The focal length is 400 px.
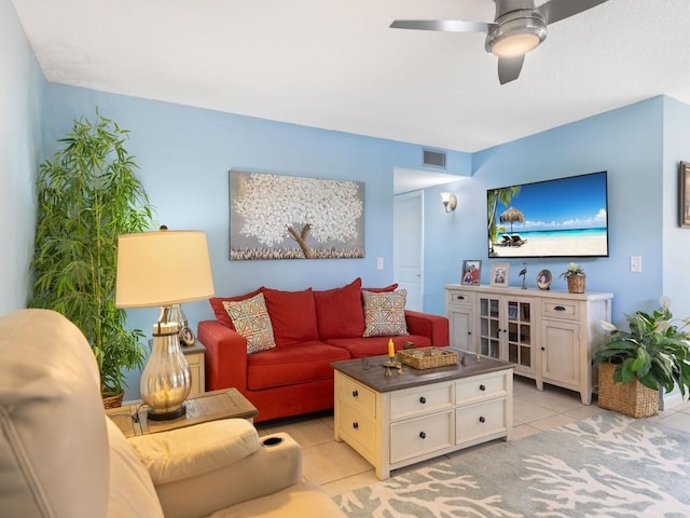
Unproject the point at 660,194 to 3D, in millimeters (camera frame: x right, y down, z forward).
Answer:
(2495, -508, 3156)

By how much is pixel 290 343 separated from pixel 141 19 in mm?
2335

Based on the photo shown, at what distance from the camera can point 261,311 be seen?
10.2ft

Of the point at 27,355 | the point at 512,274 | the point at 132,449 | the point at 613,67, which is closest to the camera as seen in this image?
the point at 27,355

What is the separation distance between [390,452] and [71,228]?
2416 millimetres

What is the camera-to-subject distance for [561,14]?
5.98 feet

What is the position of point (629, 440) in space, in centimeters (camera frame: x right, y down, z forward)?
(183, 117, 257)

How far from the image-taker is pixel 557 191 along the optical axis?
12.4 ft

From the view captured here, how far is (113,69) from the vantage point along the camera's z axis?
8.88 ft

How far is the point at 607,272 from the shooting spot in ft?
11.5

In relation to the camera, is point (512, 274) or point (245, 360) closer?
point (245, 360)

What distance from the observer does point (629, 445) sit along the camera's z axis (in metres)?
2.51

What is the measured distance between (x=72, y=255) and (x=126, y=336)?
60 cm

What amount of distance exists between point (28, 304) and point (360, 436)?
2.15m

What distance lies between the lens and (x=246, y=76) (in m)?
2.80

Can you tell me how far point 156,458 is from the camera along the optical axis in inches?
46.7

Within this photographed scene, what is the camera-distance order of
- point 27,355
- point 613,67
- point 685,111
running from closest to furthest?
point 27,355 → point 613,67 → point 685,111

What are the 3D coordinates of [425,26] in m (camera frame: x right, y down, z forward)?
(0.36, -1.05, 1.81)

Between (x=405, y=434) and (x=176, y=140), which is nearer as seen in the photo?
(x=405, y=434)

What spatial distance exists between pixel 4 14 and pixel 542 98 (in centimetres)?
347

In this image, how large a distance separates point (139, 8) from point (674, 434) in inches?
162

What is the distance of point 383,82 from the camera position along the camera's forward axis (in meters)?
2.90

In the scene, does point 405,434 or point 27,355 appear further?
point 405,434
